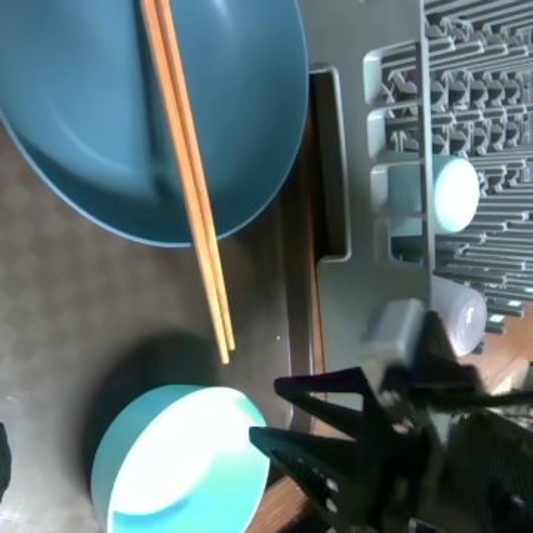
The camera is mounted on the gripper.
Please report the distance between the lens and the light blue bowl at (181, 459). Report lengths in inches. Return JSON.
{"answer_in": 13.1}
How far to the left or right of where the gripper is pointing is the light blue bowl at (181, 459)? Report lengths in inches. Return JSON. Use signs: + is left.
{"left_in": 1.3}
How far should the fingers shift up or down, in the wrist frame, to be in line with the light blue bowl at (181, 459)? Report lengths in inches. Return JSON. Positive means down.
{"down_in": 7.6}
